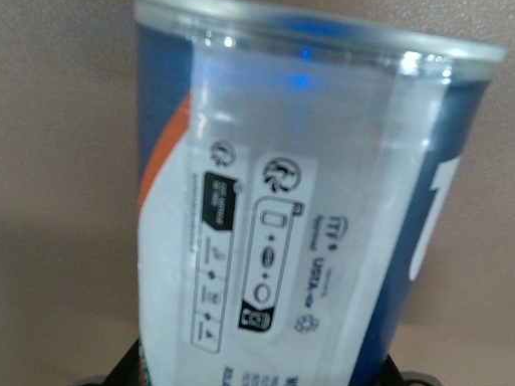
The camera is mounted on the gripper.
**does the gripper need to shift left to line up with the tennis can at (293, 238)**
no

